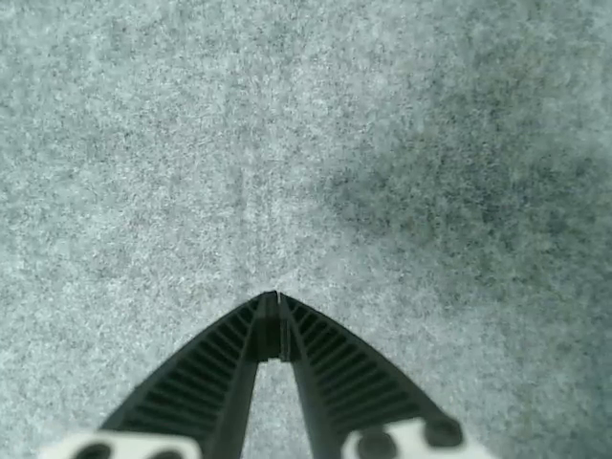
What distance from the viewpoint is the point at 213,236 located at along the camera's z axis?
0.184 m

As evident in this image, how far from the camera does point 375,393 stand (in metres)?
0.087

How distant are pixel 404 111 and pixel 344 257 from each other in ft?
0.205

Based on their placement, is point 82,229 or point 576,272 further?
point 82,229

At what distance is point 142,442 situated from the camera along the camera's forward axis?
7.4 centimetres

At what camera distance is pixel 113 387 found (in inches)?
7.70

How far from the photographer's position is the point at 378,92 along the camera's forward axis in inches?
6.71

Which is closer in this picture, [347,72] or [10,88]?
[347,72]

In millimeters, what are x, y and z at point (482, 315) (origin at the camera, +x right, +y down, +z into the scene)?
(70, 33, 171)

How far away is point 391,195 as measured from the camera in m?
0.173

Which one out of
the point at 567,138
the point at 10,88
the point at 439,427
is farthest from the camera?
the point at 10,88

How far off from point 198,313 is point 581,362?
15.5 cm

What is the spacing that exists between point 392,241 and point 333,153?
0.141 ft

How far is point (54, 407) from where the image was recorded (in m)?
0.201

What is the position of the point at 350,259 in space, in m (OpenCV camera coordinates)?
(0.019, 0.012, 0.177)

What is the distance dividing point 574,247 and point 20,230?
234mm

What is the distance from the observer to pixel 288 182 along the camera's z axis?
178 mm

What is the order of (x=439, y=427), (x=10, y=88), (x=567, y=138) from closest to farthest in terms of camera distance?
(x=439, y=427)
(x=567, y=138)
(x=10, y=88)

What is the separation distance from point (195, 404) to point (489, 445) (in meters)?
0.140

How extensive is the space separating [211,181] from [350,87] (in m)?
0.069

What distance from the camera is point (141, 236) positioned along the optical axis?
0.619 ft

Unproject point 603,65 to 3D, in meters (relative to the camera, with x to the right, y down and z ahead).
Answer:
(0.109, -0.060, 0.158)

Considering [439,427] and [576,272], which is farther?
[576,272]
